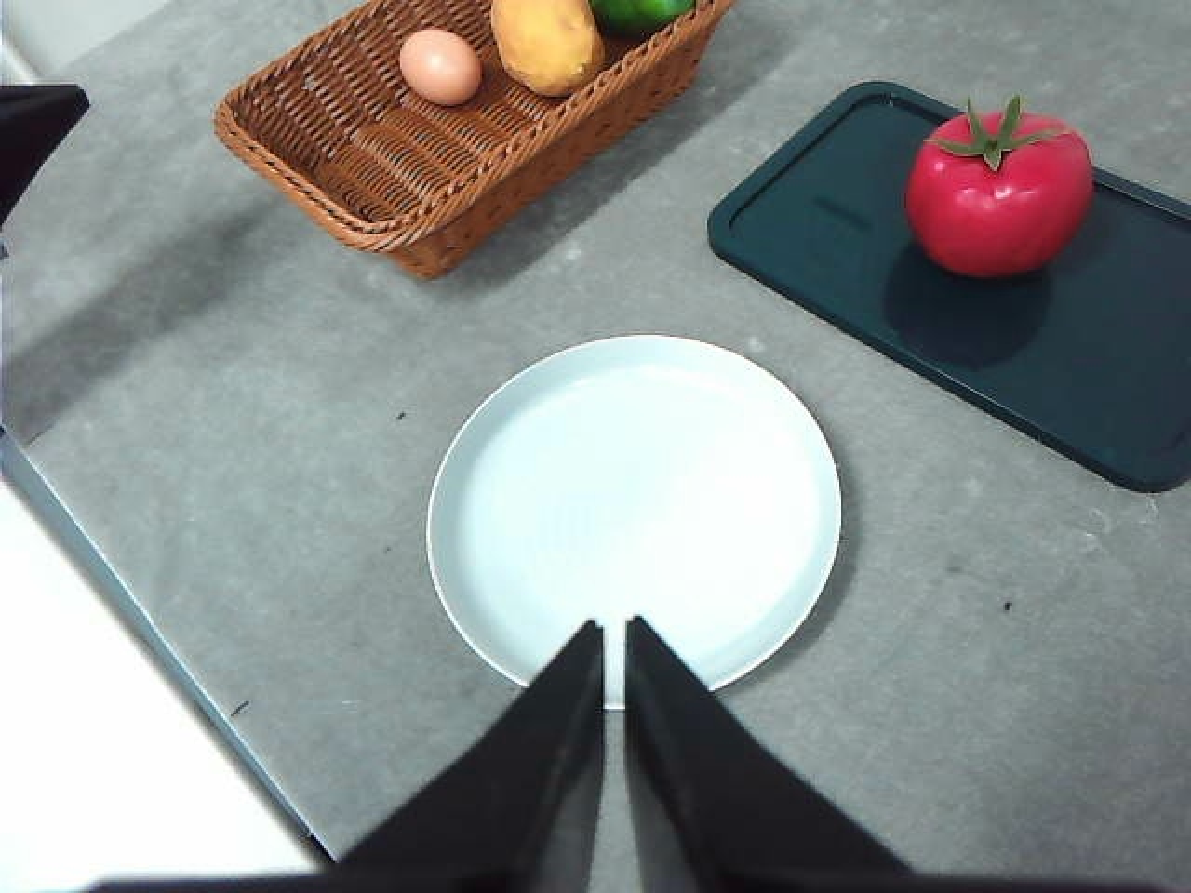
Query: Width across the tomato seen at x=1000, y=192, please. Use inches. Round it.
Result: 3 in.
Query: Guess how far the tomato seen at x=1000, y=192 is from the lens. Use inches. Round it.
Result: 15 in.
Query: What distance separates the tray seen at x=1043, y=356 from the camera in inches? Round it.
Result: 16 in.
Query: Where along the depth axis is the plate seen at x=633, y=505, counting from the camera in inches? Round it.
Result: 15 in.
